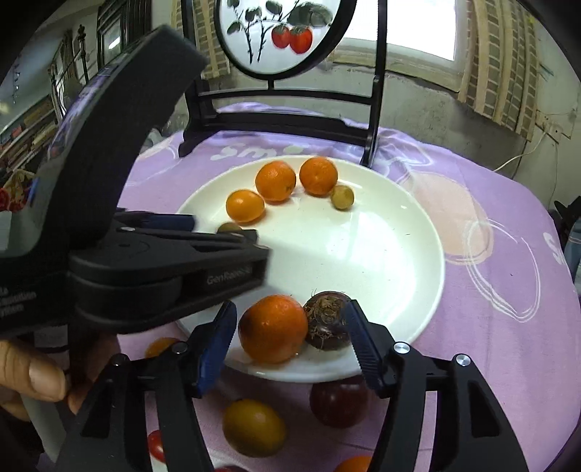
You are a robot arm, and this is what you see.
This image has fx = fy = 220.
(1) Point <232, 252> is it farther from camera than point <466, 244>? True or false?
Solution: false
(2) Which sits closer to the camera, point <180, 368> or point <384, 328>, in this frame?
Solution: point <180, 368>
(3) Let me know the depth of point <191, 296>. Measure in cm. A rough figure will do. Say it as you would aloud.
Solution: seven centimetres
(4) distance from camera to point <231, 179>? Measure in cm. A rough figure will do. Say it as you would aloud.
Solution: twenty-five centimetres
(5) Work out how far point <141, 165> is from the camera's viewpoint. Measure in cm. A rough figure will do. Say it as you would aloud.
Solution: thirty-five centimetres
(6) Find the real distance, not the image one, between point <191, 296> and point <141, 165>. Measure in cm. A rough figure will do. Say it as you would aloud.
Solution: forty-two centimetres
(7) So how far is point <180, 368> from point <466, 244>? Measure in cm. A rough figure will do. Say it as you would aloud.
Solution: twenty-eight centimetres
